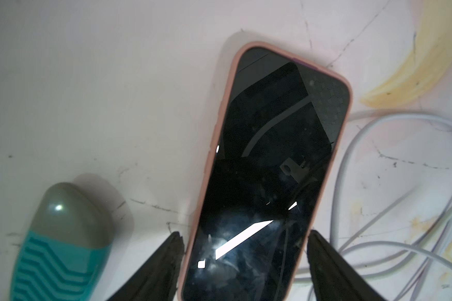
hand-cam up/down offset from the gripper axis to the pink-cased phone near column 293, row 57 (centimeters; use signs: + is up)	8.4
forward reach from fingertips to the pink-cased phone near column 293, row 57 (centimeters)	3.3
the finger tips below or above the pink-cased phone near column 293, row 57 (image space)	below
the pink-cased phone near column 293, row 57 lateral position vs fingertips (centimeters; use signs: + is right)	2.4
